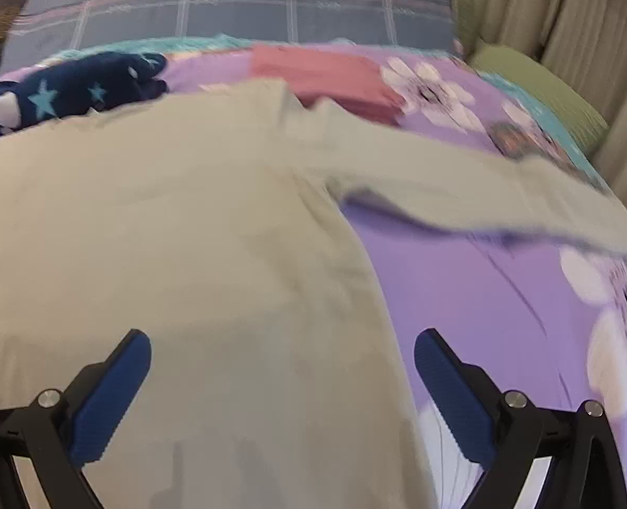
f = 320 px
Input: Checking: how far is the checked pillow @ (x=239, y=0) from the point at (x=76, y=308)?
Output: 93.1 cm or so.
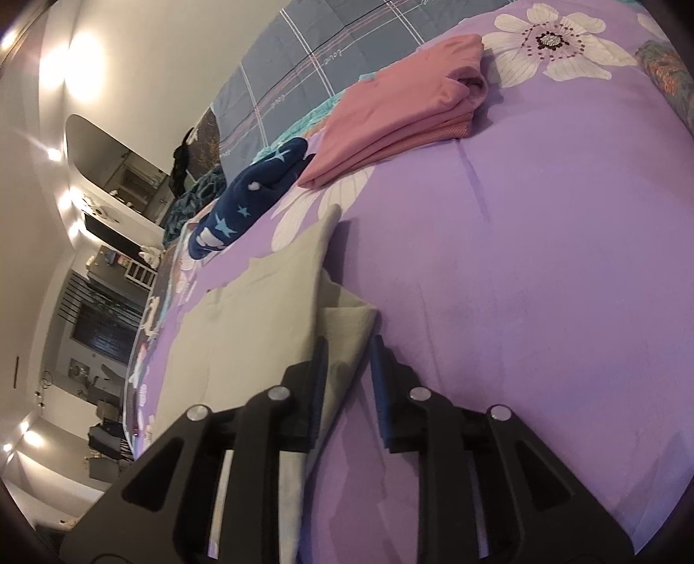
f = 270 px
Input: Checking: how far is the grey plaid blanket @ (x=330, y=48) from the folded pink garment @ (x=404, y=117)?
Output: 73.2 cm or so.
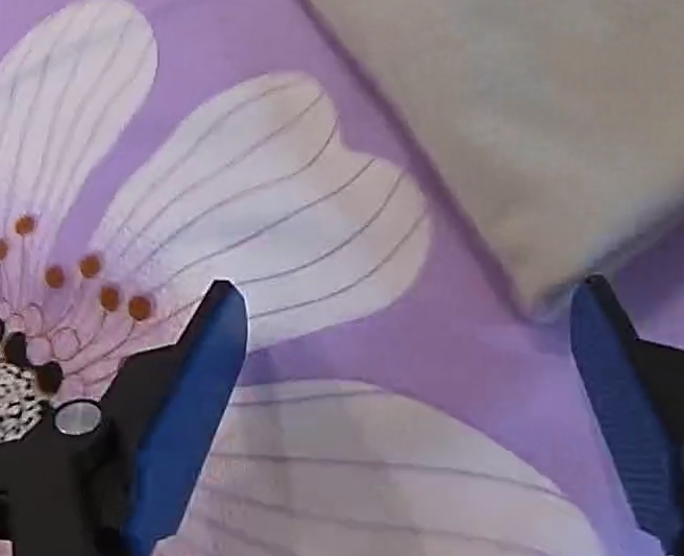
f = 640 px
Input: Checking: how far is the point at (x=391, y=279) from the point at (x=498, y=512)?
Output: 5.8 cm or so.
